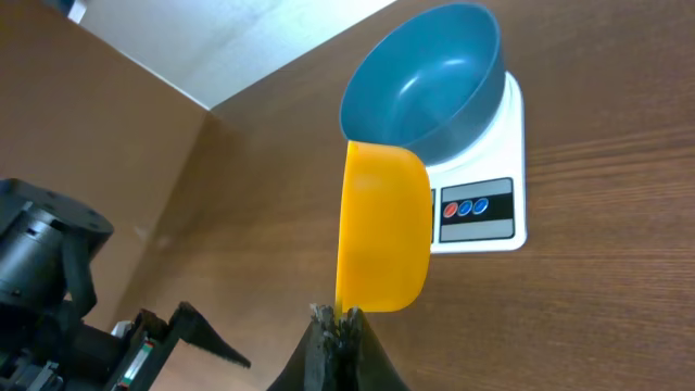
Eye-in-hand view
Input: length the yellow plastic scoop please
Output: Approx. 5.1 cm.
